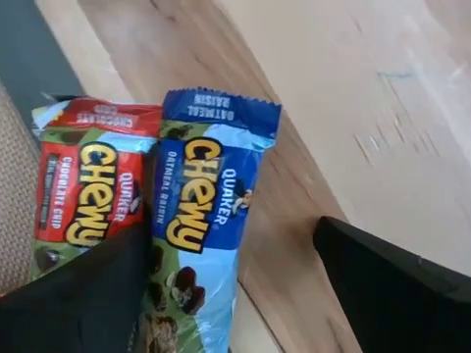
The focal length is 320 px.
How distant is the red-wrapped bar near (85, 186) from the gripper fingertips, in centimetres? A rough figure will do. 5 cm
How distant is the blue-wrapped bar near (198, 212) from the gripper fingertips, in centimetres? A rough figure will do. 3 cm
